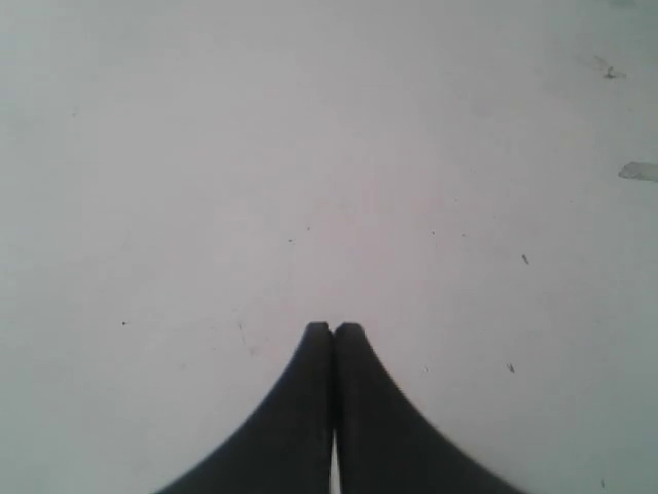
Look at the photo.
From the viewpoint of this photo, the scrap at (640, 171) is 14 in away.
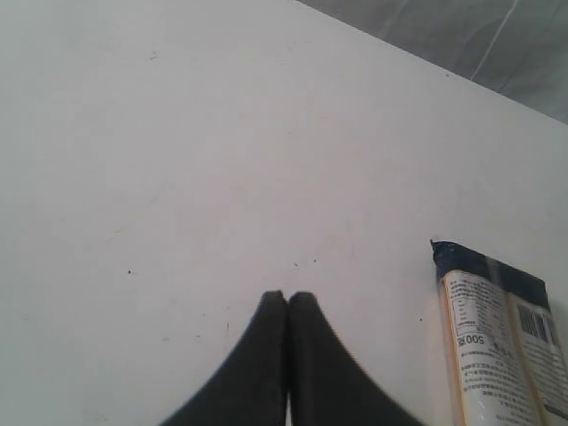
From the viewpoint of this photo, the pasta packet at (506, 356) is 11 in away.
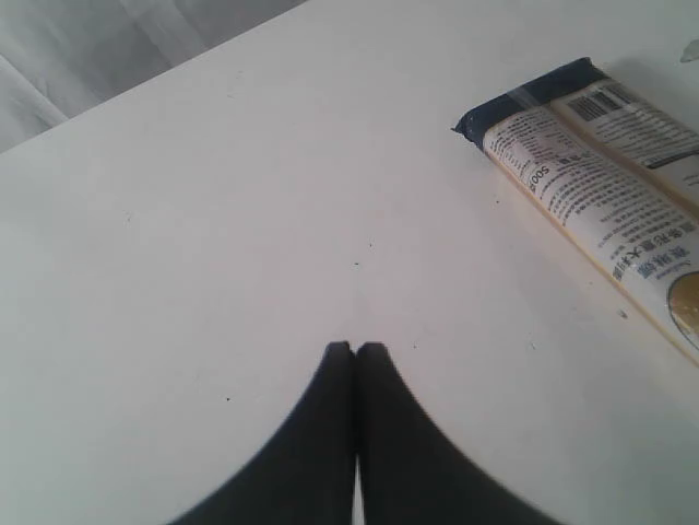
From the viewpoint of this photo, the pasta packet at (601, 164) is 10 in away.
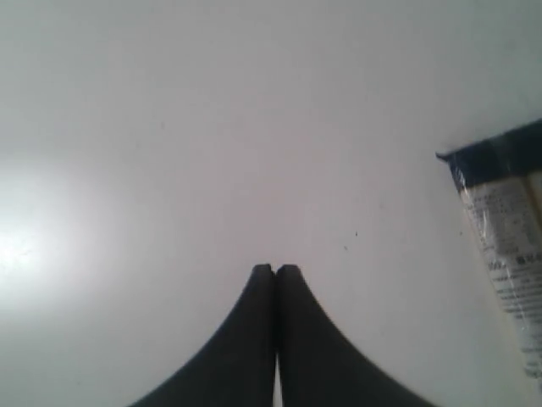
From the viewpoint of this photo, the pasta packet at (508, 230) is 11 in away.
